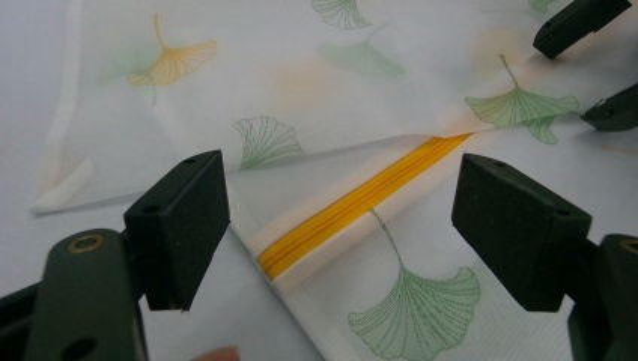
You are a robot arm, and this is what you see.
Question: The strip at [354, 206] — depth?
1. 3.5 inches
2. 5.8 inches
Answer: 2.

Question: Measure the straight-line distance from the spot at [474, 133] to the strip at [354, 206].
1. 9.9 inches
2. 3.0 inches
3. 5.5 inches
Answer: 2.

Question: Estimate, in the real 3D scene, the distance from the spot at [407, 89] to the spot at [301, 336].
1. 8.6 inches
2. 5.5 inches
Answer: 2.

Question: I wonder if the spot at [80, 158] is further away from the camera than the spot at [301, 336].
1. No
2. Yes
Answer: 2.

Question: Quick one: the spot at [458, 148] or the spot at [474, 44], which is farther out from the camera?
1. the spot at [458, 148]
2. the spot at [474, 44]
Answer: 2.

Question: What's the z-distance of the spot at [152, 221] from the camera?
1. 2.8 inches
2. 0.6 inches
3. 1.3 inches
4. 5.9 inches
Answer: 1.

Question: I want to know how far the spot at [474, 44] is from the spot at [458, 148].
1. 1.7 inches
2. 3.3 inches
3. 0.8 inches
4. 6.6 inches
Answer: 2.

